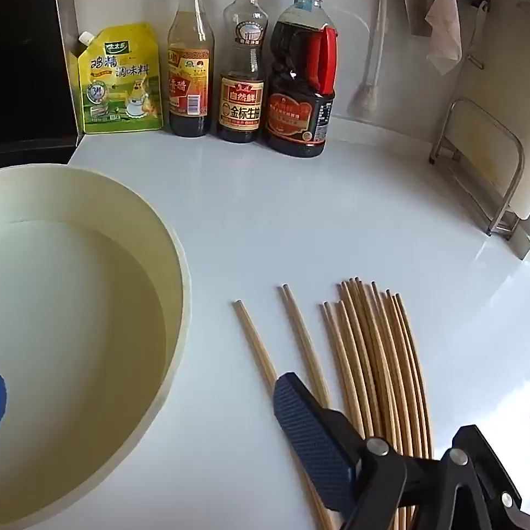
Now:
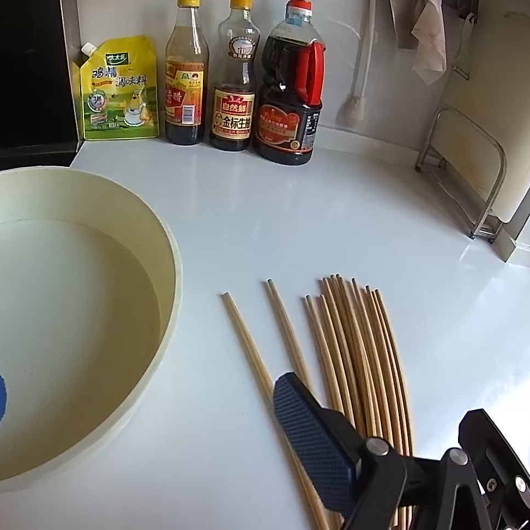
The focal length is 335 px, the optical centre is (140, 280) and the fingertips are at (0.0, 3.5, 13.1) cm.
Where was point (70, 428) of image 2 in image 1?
[71, 451]
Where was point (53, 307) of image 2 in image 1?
[49, 316]
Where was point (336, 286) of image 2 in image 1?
[356, 291]
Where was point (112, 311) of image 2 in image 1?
[113, 320]
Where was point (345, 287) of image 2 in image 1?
[365, 291]
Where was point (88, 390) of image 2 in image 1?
[89, 407]
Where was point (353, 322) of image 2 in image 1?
[373, 330]
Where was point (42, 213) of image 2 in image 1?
[37, 214]
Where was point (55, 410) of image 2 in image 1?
[55, 429]
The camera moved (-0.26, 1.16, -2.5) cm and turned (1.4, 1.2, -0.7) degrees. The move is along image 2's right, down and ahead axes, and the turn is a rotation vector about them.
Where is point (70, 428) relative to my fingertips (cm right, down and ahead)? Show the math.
Same point in image 1: (71, 451)
Lens distortion: too large to triangulate
Depth by eye ≈ 19.2 cm
Right of the camera ≈ -4.4 cm
Down from the camera ≈ 9.2 cm
From the fingertips = (right, down, depth) − fingertips = (-4.4, 9.2, 19.2) − (0.0, 3.5, 13.1) = (-4.4, 5.7, 6.1) cm
Between the fingers? no
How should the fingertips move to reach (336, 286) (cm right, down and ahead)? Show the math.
Same point in image 1: (356, 291)
Lens distortion: large, but it has little effect on this depth
Without the rotation = (356, 291) rotated by (-1.4, -1.2, 0.7) degrees = (346, 302)
Shift in y = 302 − 286 = 16 px
Pixels from centre = 302 − 280 = 22 px
Depth = (focal length × move down − pixels from centre × move ahead) / shift = (335 × 1.16 − 22 × (-2.5)) / 16 = (388.6 − (-55)) / 16 = 443.6 / 16 = 27.7 cm
Right of the camera ≈ 18.5 cm
Down from the camera ≈ 0.5 cm
From the fingertips = (right, down, depth) − fingertips = (18.5, 0.5, 27.7) − (0.0, 3.5, 13.1) = (18.5, -3.0, 14.6) cm
Between the fingers? no
